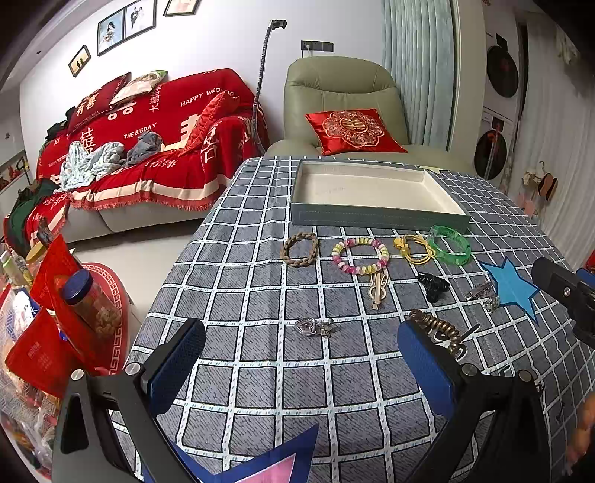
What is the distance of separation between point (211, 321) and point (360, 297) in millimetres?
154

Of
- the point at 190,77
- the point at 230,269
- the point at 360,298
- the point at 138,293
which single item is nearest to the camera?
the point at 360,298

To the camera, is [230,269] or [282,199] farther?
[282,199]

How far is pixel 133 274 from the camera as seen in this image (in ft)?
3.390

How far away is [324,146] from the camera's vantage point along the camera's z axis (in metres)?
0.989

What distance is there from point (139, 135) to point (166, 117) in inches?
8.96

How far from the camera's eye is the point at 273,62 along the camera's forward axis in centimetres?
128.8

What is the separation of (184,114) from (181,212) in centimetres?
78.1

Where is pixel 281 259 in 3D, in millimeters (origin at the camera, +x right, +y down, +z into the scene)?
(-23, 6, 274)

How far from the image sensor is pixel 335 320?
20.8cm

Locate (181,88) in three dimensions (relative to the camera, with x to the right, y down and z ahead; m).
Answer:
(-0.835, -1.169, 1.137)

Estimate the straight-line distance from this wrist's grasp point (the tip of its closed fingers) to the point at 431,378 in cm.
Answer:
8.1

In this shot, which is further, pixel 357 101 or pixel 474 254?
pixel 357 101

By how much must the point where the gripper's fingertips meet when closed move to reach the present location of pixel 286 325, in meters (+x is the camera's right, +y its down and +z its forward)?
(-0.013, 0.031, 0.076)

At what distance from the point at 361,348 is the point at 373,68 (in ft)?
5.295

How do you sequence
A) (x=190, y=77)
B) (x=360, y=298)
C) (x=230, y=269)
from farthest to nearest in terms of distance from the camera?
(x=190, y=77) > (x=230, y=269) > (x=360, y=298)

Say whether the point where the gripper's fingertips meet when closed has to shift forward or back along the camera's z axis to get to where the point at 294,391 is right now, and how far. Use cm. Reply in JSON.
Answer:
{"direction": "forward", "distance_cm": 2.7}

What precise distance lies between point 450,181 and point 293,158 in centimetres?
42.9

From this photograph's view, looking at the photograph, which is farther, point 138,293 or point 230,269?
point 138,293

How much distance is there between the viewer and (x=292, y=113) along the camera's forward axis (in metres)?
1.162

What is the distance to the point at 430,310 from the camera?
0.209 meters

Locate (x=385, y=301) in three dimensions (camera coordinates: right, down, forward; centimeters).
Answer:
(8.8, 4.8, 22.3)

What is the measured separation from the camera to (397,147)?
95.9 cm

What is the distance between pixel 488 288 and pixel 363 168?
352 mm

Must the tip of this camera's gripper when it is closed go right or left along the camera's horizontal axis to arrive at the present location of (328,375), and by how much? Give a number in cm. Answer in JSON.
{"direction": "right", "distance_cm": 2.3}

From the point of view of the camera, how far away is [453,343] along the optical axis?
0.162 metres

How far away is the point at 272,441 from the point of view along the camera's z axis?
124 millimetres
